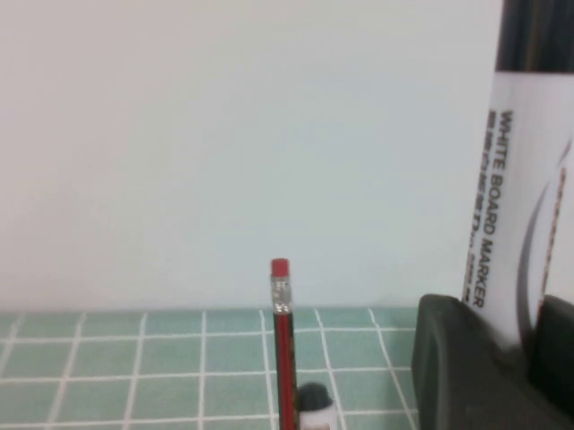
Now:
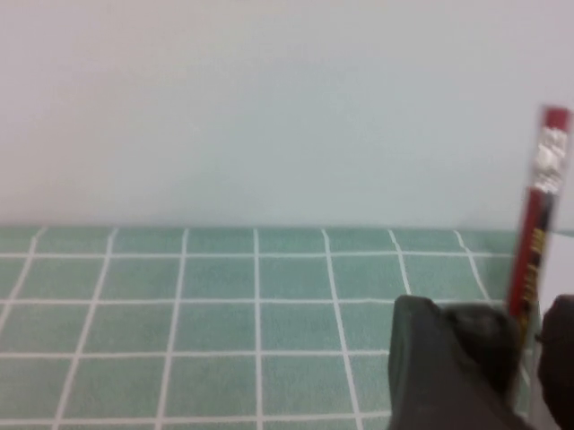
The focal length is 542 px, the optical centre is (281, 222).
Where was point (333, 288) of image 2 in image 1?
[266, 361]
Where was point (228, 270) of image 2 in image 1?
[179, 349]
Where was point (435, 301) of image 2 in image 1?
[348, 370]
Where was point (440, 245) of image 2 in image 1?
[356, 322]
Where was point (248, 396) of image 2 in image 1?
out of view
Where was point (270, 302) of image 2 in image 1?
[213, 375]
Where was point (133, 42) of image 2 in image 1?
[103, 169]
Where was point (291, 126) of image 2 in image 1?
[230, 229]
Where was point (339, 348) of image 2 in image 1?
[267, 412]
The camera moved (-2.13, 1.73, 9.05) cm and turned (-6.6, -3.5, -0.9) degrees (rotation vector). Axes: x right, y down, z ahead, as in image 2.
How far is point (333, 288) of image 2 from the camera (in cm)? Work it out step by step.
Same point in image 1: (266, 361)
Lens distortion: small
Corrected for the turn = (266, 361) rotated by (6.6, 3.5, 0.9) degrees = (297, 296)
Disparity in x = 297 − 333 = -36 px
Pixels from centre = 297 − 281 = 16 px
Depth = (focal length × move right − pixels from centre × move ahead) ÷ disparity = (542 × (-2.13) − 16 × 9.05) ÷ (-36) = (-1154.46 − 144.8) ÷ (-36) = -1299.26 ÷ (-36) = 36.1 cm
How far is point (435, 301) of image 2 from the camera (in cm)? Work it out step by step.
Same point in image 1: (348, 370)
Lens distortion: small
Corrected for the turn = (348, 370) rotated by (6.6, 3.5, 0.9) degrees = (378, 307)
Disparity in x = 378 − 435 = -57 px
Pixels from centre = 378 − 281 = 97 px
Depth = (focal length × move right − pixels from centre × move ahead) ÷ disparity = (542 × (-2.13) − 97 × 9.05) ÷ (-57) = (-1154.46 − 877.85) ÷ (-57) = -2032.31 ÷ (-57) = 35.7 cm
